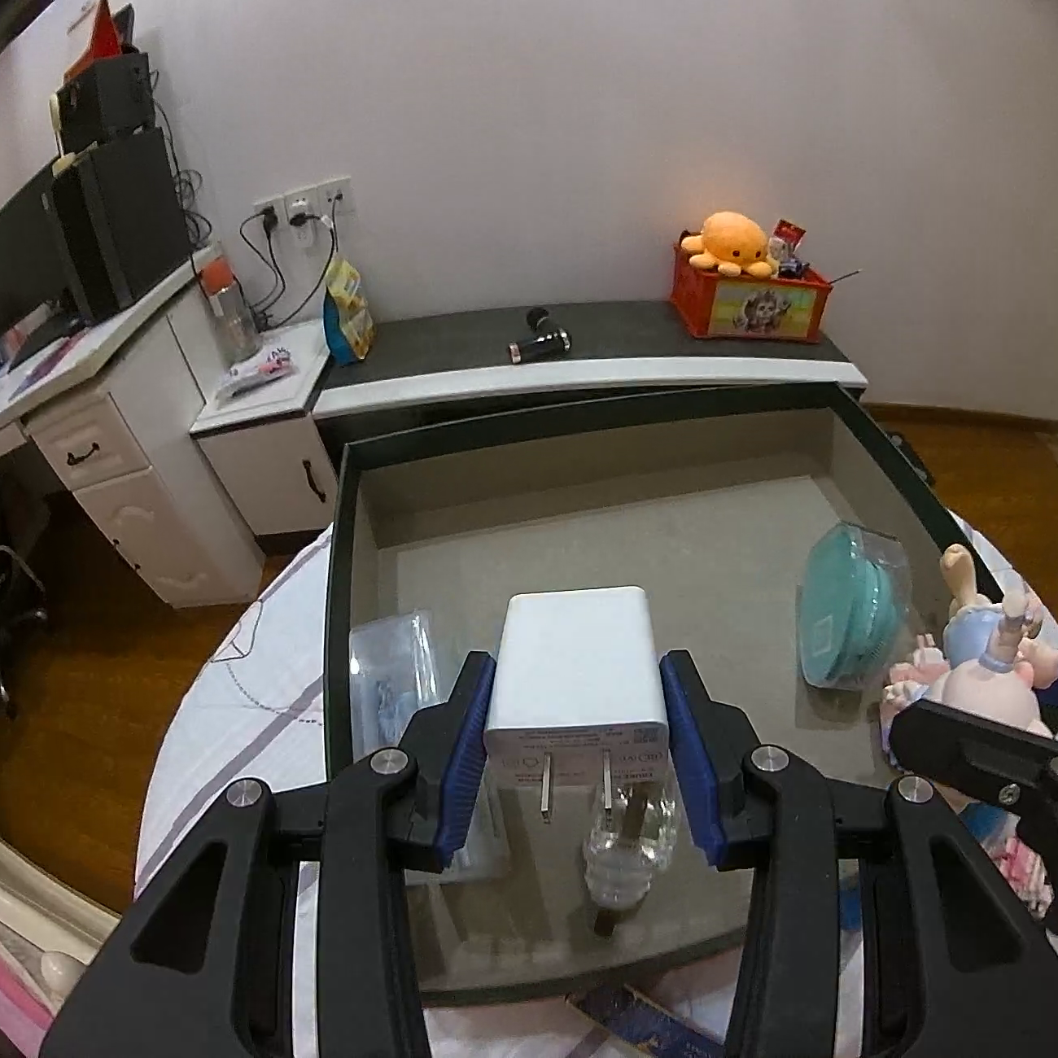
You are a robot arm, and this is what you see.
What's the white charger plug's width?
About 37 millimetres

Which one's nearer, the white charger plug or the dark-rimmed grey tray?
The white charger plug

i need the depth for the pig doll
About 92 millimetres

